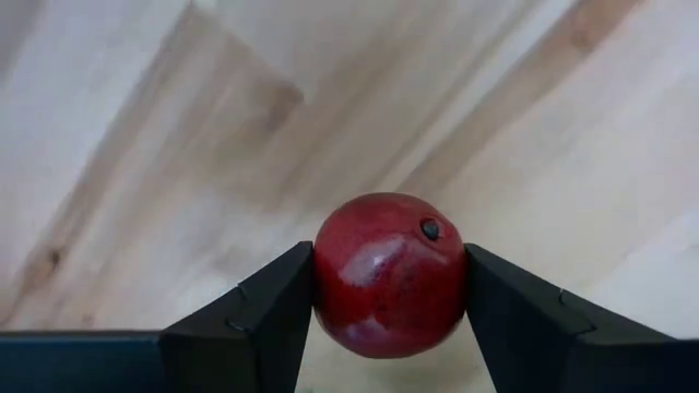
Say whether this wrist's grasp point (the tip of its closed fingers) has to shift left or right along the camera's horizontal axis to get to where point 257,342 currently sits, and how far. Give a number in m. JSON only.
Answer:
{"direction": "left", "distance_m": 0.026}

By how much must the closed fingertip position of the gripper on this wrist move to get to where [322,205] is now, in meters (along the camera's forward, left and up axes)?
(0.017, 0.020, 0.017)

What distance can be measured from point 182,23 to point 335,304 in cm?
9.3

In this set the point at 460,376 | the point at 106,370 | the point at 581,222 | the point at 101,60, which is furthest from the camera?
the point at 460,376

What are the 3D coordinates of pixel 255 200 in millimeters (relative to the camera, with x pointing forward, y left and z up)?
(125, 34, 0)

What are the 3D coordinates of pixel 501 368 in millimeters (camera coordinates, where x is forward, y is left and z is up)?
(76, -33, -37)

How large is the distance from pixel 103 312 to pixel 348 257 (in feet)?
0.37

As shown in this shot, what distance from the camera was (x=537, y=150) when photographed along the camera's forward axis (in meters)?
0.12

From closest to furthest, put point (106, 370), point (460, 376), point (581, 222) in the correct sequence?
point (106, 370) < point (581, 222) < point (460, 376)

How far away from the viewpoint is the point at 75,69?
0.11 m

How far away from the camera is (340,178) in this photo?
12.4 centimetres

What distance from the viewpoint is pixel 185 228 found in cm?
12.8

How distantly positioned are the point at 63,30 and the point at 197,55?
1.52 inches

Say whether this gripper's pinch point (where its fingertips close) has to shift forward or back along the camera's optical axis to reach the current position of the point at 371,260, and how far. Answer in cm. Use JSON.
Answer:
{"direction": "back", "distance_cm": 2.1}

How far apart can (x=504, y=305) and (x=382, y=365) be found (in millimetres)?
96

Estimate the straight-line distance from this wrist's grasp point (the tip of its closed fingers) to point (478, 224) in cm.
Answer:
4.5

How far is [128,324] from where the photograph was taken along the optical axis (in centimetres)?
14.2

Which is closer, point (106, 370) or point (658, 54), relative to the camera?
point (106, 370)

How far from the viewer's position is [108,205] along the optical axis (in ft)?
0.41

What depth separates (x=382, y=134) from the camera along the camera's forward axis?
4.67 inches

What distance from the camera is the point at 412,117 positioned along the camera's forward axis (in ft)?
0.38

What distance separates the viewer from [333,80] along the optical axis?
4.41 inches

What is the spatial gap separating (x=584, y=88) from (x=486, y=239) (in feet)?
0.20

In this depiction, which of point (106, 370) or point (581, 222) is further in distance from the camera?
point (581, 222)

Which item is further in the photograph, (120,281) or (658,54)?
(120,281)

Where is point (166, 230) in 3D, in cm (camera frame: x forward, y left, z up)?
(12.8, 6.7, -1.1)

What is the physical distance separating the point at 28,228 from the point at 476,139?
161mm
